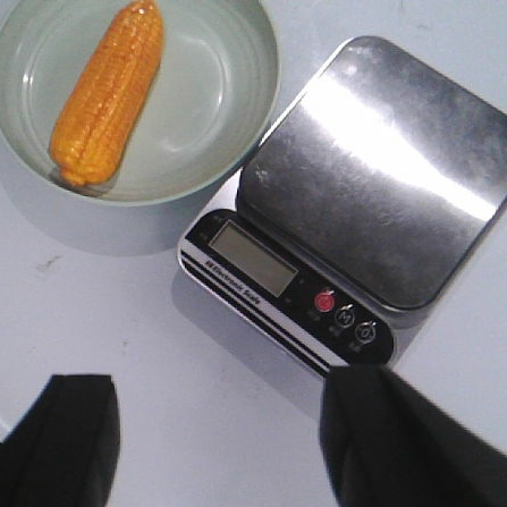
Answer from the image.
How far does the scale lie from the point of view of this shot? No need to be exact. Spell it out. thirteen inches
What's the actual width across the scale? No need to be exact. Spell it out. five inches
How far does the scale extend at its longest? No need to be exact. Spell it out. eight inches
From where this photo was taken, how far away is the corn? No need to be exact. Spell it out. fourteen inches
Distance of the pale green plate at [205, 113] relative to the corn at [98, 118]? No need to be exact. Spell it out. three inches
